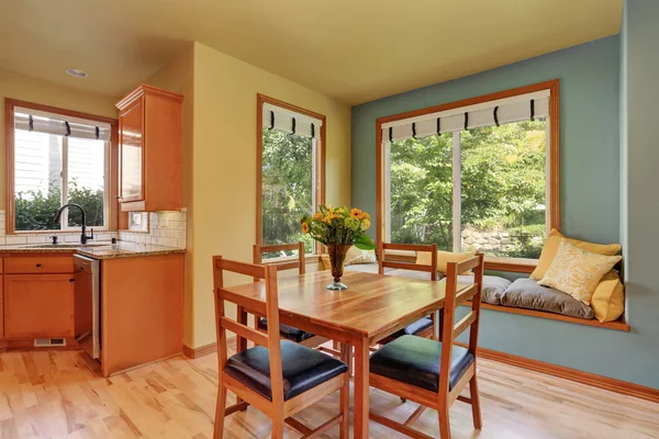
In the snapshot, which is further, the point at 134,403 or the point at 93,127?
the point at 93,127

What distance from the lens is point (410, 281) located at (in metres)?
2.18

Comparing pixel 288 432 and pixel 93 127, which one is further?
pixel 93 127

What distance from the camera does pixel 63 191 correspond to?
147 inches

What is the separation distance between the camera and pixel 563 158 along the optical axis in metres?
3.02

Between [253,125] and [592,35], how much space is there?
2982 millimetres

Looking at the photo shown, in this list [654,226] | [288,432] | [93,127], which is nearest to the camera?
[288,432]

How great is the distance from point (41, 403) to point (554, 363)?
347 cm

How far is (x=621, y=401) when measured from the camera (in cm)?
218

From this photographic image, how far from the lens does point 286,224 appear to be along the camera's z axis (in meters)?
3.82

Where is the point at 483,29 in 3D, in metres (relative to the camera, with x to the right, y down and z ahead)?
(1.20, -1.48, 2.68)

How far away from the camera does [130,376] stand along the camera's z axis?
8.22ft

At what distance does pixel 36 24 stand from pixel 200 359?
2.84 meters

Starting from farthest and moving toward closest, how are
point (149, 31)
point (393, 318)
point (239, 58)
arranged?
point (239, 58), point (149, 31), point (393, 318)

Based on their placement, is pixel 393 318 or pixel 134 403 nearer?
pixel 393 318

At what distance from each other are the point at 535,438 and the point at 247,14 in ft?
10.4

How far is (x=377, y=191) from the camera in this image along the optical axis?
429 centimetres

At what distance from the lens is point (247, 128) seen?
329 centimetres

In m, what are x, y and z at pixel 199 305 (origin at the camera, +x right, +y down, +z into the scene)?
(-1.09, 0.72, 2.89)

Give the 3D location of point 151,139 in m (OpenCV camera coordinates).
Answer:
(-1.49, -0.66, 2.87)

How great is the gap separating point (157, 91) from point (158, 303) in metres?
1.75

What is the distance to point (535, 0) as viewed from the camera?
7.66ft

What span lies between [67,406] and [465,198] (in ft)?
12.1
